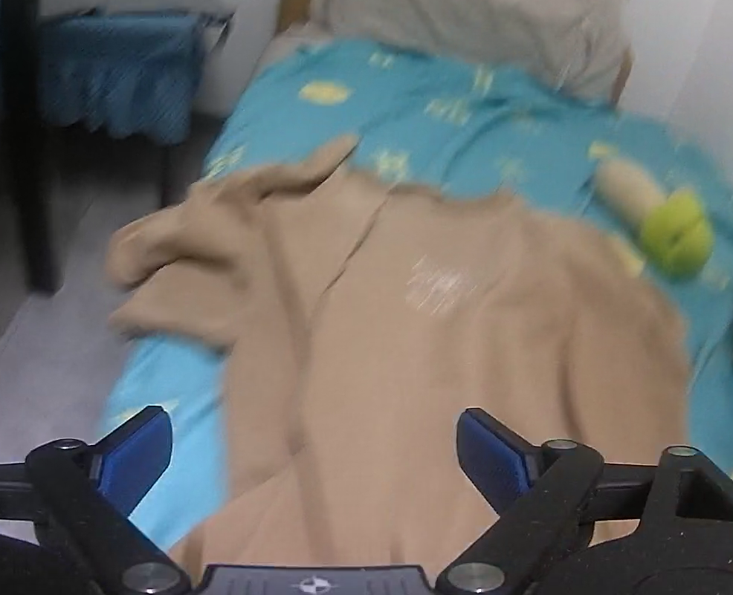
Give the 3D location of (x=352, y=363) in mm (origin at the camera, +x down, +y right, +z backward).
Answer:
(42, -9, -349)

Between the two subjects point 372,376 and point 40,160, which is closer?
point 372,376

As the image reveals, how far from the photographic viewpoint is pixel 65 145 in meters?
1.158

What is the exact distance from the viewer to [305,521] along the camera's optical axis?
10.49 inches

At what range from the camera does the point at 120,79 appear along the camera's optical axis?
2.789 feet

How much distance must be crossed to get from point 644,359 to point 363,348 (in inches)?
9.25

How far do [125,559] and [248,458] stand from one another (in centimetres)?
23.8

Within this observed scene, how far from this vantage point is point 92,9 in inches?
30.14

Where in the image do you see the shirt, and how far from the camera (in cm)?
[441,282], 44.0 cm

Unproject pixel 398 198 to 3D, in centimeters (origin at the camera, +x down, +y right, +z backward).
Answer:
(-9.4, 3.1, -52.6)

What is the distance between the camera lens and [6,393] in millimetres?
676

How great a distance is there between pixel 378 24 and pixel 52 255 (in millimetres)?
719

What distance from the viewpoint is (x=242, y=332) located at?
0.355m

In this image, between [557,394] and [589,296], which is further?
[589,296]

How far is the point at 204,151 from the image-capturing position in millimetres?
1240

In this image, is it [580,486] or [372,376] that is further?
[372,376]

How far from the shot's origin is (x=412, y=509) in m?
0.290

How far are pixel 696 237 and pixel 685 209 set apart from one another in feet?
0.123
